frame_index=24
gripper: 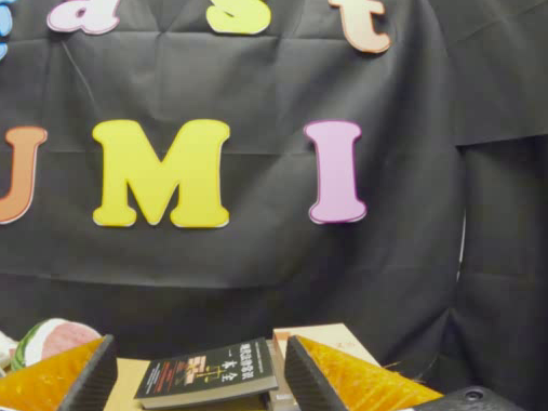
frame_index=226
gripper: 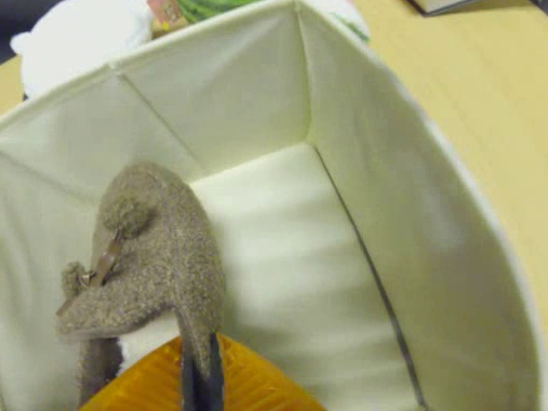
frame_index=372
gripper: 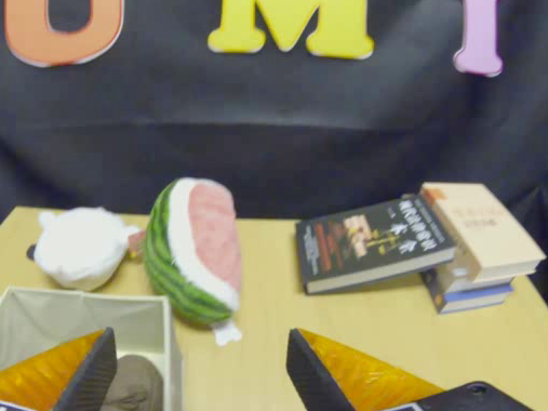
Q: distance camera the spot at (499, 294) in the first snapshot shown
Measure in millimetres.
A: 803 millimeters or so.
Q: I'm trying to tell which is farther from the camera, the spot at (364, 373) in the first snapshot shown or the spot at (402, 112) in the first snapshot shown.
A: It would be the spot at (402, 112) in the first snapshot shown.
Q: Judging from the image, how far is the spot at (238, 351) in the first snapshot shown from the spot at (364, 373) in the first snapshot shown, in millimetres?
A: They're about 592 millimeters apart.
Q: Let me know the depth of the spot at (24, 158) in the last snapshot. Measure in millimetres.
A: Close to 687 millimeters.
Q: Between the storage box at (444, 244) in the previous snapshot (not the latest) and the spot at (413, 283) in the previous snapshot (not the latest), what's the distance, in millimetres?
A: The distance is about 54 millimeters.
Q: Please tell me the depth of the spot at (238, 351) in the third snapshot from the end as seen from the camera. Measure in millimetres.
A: Approximately 637 millimeters.
